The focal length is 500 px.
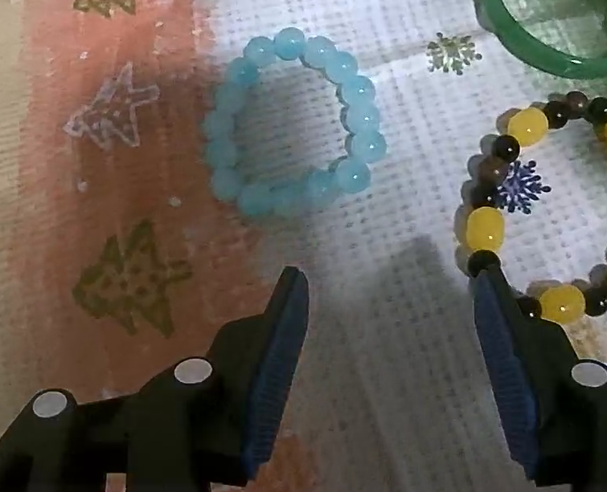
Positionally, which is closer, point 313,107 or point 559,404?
point 559,404

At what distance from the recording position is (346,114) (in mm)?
165

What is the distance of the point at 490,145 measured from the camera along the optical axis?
0.156 m

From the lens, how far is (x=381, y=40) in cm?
17.1

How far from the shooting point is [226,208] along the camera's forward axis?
0.531 ft

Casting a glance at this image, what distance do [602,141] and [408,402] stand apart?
4.42 inches

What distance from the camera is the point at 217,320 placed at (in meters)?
0.152

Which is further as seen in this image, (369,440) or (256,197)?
(256,197)

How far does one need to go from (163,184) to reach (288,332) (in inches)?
3.40

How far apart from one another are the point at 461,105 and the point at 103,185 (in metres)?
0.132

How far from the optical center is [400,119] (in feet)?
0.533

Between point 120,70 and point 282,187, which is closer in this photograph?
point 282,187

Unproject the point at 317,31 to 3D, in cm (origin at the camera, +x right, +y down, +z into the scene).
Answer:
(0.4, -8.1, 17.5)

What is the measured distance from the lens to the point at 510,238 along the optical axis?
147mm

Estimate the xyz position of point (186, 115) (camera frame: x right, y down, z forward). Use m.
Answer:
(-0.043, -0.046, 0.172)

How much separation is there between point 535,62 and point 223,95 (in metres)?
0.117

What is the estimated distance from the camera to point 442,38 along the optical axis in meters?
0.168
